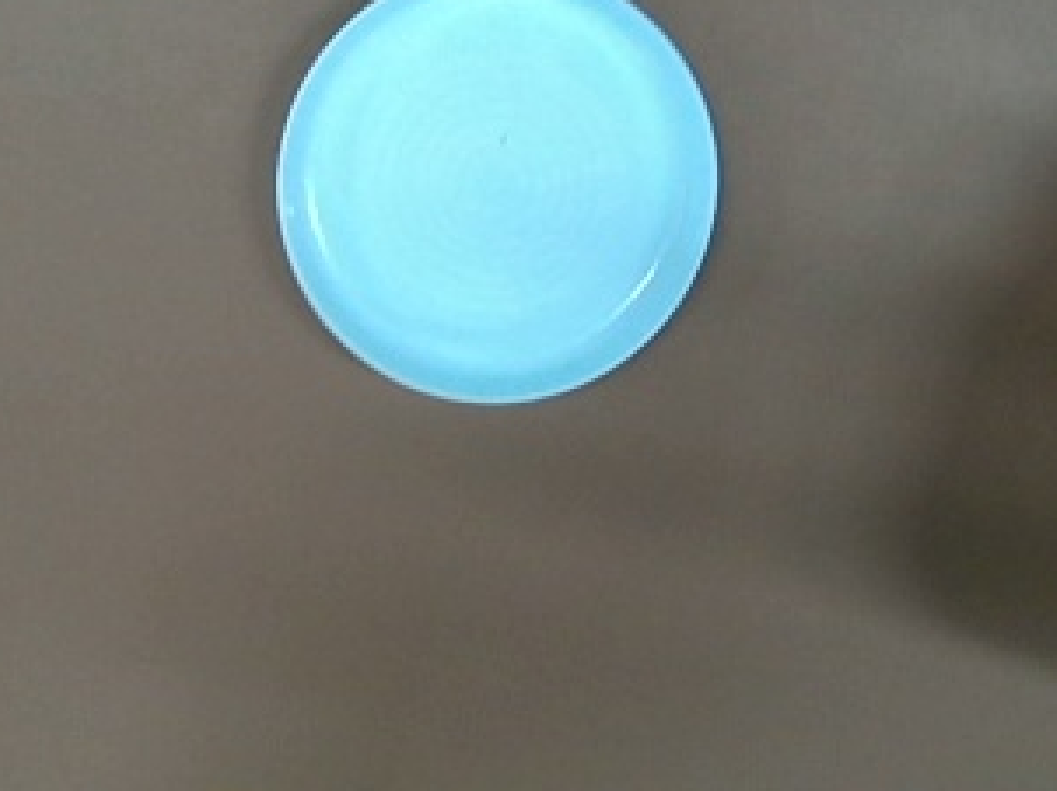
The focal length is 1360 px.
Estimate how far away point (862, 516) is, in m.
0.64
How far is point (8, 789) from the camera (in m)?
0.65
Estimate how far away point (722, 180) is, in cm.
59.5
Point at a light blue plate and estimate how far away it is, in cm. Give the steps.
Position in the image: (495, 173)
Edge pixels: (278, 182), (715, 182)
Size in the image = 715 − 278 = 437 px
Real size ≈ 18.6 cm
Distance from the camera = focal length × real size ÷ size in the image = 1360 × 18.6 ÷ 437 = 57.9 cm
